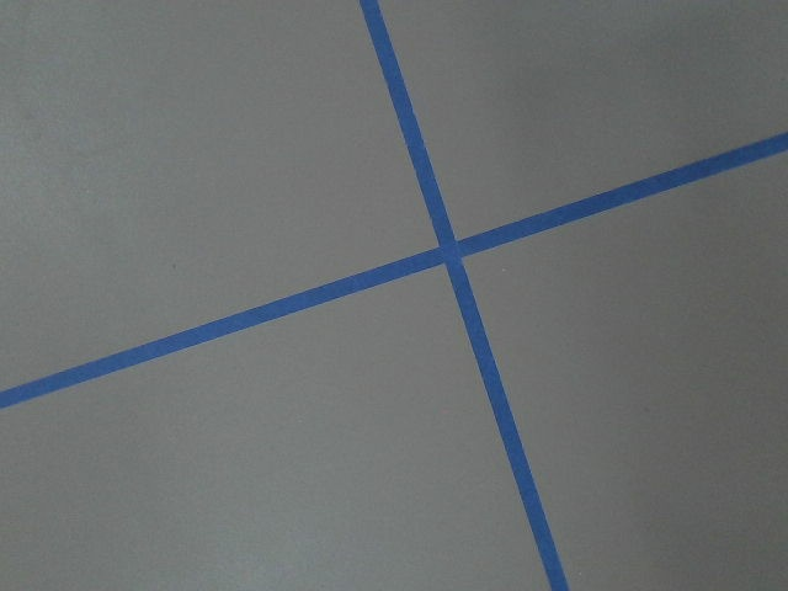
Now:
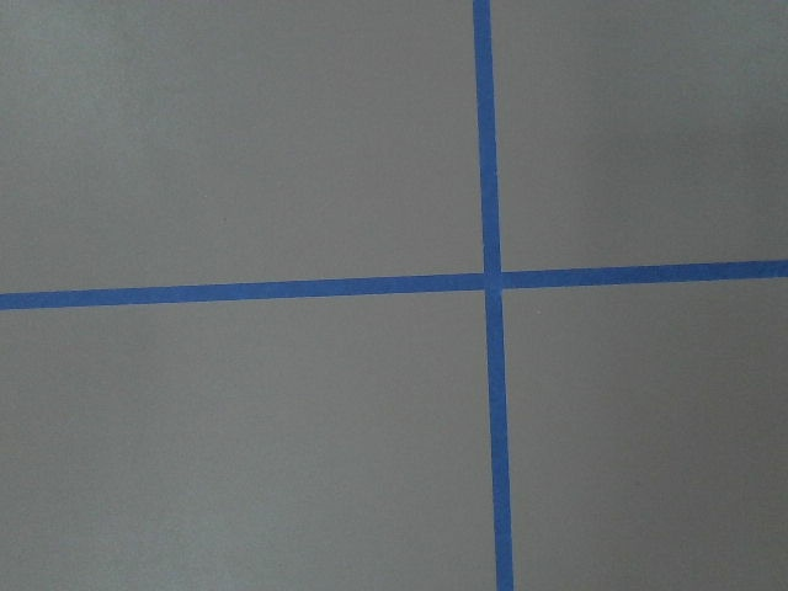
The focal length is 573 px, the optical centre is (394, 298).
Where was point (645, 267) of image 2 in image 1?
[594, 197]
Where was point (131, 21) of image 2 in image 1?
[29, 99]
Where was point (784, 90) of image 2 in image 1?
out of view
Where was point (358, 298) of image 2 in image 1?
[325, 305]
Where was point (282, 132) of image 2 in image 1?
[205, 165]
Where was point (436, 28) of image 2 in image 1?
[326, 22]
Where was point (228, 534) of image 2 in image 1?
[264, 570]
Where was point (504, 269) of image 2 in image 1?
[458, 237]
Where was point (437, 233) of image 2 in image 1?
[383, 220]
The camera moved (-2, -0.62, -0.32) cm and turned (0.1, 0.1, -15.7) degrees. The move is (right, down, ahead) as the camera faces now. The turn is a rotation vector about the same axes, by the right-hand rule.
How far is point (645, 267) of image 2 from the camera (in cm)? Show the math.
In image 1: (594, 197)
Lens distortion: small
Corrected for the turn = (594, 197) rotated by (-0.1, -0.1, 15.7) degrees = (613, 256)
Shift in x = 613 - 645 = -32 px
Pixels from centre = 613 - 394 = 219 px
Depth = (focal length · move right - pixels from centre · move ahead) / shift = (573 · (-2) - 219 · (-0.32)) / (-32) = (-1146 - (-70.08)) / (-32) = -1075.92 / (-32) = 33.6 cm
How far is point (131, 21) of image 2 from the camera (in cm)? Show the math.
In image 1: (29, 99)
Lens distortion: small
Corrected for the turn = (29, 99) rotated by (-0.1, -0.1, 15.7) degrees = (95, 8)
Shift in x = 95 - 131 = -36 px
Pixels from centre = 95 - 394 = -299 px
Depth = (focal length · move right - pixels from centre · move ahead) / shift = (573 · (-2) - (-299) · (-0.32)) / (-36) = (-1146 - 95.68) / (-36) = -1241.68 / (-36) = 34.5 cm
